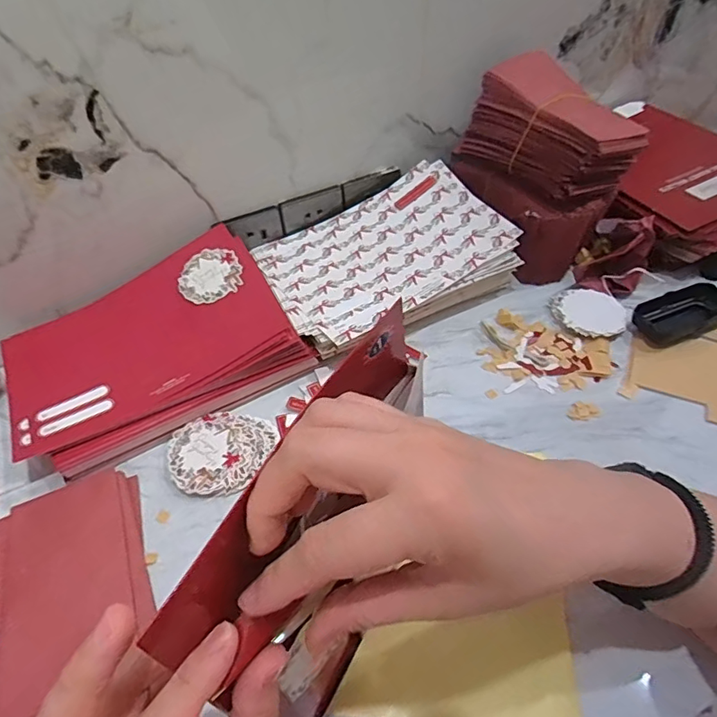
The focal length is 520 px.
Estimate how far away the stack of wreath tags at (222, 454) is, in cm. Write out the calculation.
Opposite edges: (167, 443), (276, 443)
True size ≈ 10.3 cm
Apparent size = 276 - 167 = 109 px
Distance = focal length * true size / apparent size = 520 * 10.3 / 109 = 49.1 cm
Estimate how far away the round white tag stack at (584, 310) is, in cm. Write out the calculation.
Opposite edges: (550, 301), (627, 325)
True size ≈ 9.2 cm
Apparent size = sqrt((627 - 550)^2 + (325 - 301)^2) = 81 px
Distance = focal length * true size / apparent size = 520 * 9.2 / 81 = 59.1 cm
